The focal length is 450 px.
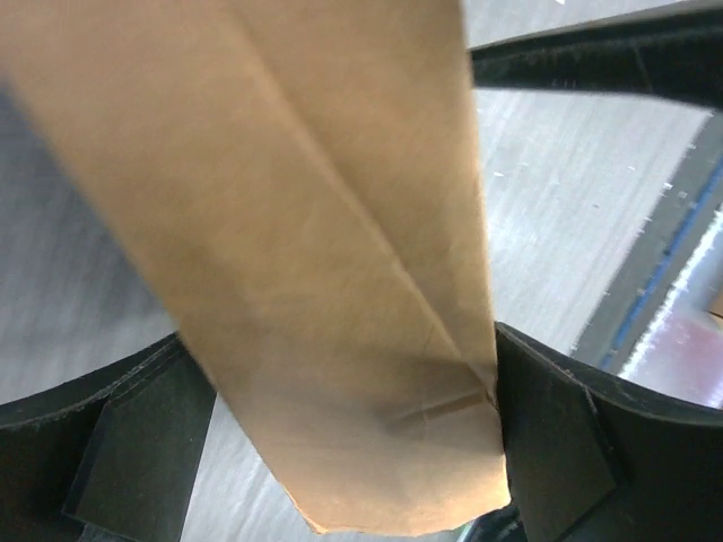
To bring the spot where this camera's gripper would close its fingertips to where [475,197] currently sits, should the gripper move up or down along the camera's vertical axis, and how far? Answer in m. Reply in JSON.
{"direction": "up", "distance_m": 0.032}

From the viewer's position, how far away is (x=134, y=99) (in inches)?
2.82

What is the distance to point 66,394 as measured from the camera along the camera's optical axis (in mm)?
82

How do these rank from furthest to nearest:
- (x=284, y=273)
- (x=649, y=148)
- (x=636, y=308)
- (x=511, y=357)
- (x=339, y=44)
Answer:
(x=636, y=308), (x=649, y=148), (x=511, y=357), (x=284, y=273), (x=339, y=44)

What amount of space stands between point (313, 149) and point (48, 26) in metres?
0.043

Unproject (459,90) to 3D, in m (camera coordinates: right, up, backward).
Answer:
(0.016, 0.030, -0.071)

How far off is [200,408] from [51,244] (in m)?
0.067

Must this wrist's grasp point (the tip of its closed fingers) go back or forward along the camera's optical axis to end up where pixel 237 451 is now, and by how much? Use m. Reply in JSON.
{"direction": "forward", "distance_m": 0.055}

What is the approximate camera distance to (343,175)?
0.260 feet

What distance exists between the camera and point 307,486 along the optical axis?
0.426ft

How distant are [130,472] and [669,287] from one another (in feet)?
1.449

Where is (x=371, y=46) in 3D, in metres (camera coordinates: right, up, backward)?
(0.001, 0.035, -0.068)

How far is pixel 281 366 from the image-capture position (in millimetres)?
104

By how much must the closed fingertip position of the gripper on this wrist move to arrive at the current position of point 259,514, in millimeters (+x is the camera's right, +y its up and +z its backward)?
(-51, -108, -81)

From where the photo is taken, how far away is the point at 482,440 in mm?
120

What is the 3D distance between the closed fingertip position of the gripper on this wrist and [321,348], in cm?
4.9

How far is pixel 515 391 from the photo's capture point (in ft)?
0.388

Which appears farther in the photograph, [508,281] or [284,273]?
[508,281]

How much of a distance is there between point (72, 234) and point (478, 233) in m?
0.120

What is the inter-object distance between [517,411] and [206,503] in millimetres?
163

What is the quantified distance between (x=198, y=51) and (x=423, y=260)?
2.10 inches

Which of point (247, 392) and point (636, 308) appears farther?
point (636, 308)

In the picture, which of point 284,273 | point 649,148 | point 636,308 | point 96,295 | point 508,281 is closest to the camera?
point 284,273

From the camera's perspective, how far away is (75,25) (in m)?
0.066

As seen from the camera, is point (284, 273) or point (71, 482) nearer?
point (71, 482)

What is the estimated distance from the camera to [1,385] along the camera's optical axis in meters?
0.140

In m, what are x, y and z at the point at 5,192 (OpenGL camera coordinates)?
(-0.099, 0.022, -0.121)
